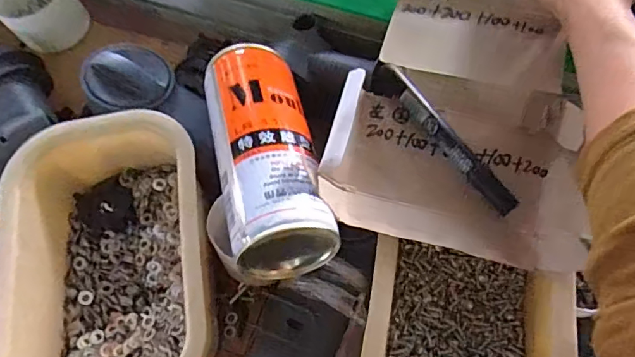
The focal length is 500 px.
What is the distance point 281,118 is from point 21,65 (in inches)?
10.43

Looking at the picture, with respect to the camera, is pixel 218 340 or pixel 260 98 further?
pixel 218 340

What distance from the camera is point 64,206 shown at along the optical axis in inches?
15.84

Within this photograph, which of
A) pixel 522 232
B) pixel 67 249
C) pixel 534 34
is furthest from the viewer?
pixel 67 249

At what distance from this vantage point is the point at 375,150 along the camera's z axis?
0.34m

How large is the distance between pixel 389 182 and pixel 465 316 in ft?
0.40

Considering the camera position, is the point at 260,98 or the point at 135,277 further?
the point at 135,277

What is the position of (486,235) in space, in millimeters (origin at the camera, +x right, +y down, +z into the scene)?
(113, 38, 317)

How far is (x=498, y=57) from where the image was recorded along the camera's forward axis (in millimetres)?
347

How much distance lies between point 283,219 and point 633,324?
18.6 centimetres

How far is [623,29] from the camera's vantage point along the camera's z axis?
0.829 feet

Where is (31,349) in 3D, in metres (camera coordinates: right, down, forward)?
(-0.180, 0.110, 0.342)

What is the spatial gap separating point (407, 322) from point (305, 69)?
0.706 feet

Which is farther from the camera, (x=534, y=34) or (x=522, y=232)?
(x=534, y=34)

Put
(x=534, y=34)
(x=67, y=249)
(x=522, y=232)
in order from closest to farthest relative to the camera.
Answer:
(x=522, y=232)
(x=534, y=34)
(x=67, y=249)

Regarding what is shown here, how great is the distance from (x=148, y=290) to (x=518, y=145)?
28.7 centimetres

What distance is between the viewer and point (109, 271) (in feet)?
1.28

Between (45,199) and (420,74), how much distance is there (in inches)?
11.21

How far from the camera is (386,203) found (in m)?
0.33

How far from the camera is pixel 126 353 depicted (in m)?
0.36

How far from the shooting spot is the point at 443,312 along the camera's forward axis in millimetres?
362

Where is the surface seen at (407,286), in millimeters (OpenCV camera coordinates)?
(69, 82, 365)

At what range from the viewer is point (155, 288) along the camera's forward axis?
0.38m
